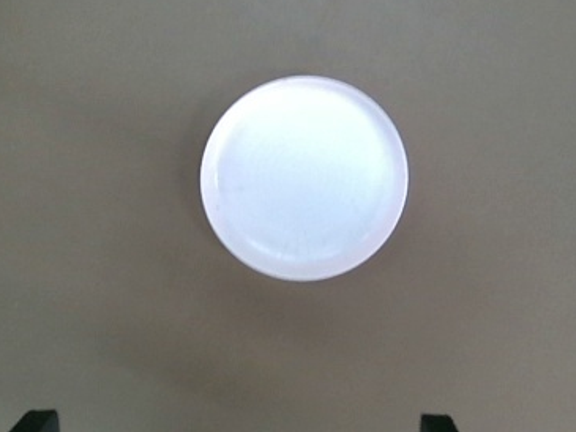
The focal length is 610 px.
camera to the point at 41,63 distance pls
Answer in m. 0.537m
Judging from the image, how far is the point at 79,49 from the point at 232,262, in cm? 23.7cm
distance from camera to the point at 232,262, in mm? 585mm
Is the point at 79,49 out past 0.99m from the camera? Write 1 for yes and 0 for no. 0
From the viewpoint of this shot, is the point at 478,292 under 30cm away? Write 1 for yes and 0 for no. 0
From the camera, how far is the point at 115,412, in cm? 62.6cm
